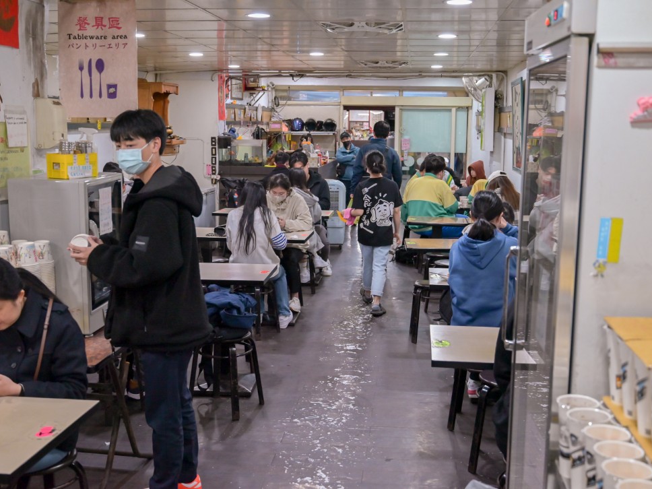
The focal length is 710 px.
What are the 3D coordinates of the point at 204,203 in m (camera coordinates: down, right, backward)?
(-0.62, -1.81, -10.59)

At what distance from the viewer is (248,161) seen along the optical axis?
11714 millimetres

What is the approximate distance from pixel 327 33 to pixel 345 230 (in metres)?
4.64

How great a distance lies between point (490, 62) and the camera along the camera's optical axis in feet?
33.4

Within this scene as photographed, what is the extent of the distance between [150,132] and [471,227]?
2.31m

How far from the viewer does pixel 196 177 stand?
11.9 metres

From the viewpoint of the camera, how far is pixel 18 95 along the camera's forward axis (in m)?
3.89

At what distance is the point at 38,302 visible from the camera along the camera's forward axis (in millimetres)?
2736

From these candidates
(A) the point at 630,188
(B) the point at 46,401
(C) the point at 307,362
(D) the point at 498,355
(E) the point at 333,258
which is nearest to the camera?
(A) the point at 630,188

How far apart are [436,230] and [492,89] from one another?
4.80m

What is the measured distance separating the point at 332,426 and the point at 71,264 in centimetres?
177

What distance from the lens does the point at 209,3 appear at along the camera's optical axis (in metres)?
5.41

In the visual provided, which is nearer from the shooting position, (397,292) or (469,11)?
(469,11)

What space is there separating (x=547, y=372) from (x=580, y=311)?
22cm

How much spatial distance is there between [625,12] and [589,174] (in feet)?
1.40

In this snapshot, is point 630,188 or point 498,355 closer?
point 630,188

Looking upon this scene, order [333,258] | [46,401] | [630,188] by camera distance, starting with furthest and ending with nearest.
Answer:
[333,258], [46,401], [630,188]

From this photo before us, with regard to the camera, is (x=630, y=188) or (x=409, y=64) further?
(x=409, y=64)

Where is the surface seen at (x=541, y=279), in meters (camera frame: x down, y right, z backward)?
(0.11, 0.68, -2.26)

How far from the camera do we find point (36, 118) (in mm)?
4080

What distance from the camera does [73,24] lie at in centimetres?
425

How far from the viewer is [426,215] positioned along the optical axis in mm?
8294

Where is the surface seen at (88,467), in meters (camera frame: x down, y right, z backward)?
(1.16, -1.23, -3.69)
